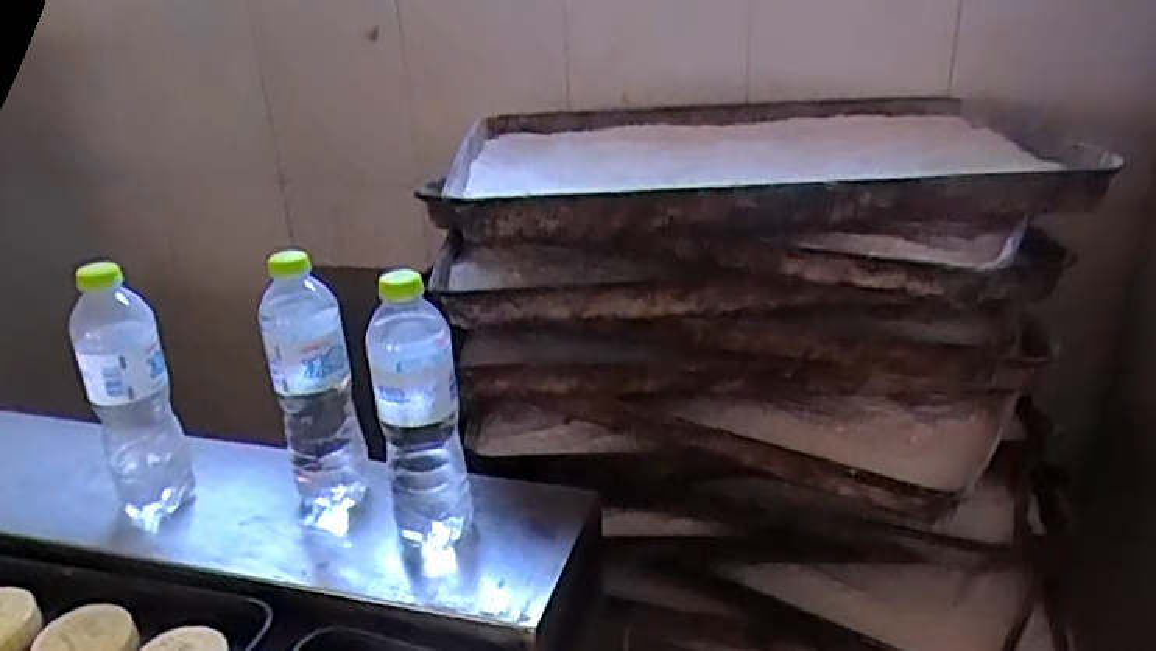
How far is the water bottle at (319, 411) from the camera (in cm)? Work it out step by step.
Edges: (284, 250), (346, 533)
Actual size ≈ 24.4 cm
Size in the image = √((346 − 284)² + (533 − 250)²) = 290 px
Focal length ≈ 900 px
Distance = focal length × actual size / size in the image = 900 × 24.4 / 290 = 75.7 cm
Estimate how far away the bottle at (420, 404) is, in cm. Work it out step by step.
Edges: (399, 268), (438, 578)
Actual size ≈ 24.5 cm
Size in the image = √((438 − 399)² + (578 − 268)²) = 312 px
Distance = focal length × actual size / size in the image = 900 × 24.5 / 312 = 70.7 cm
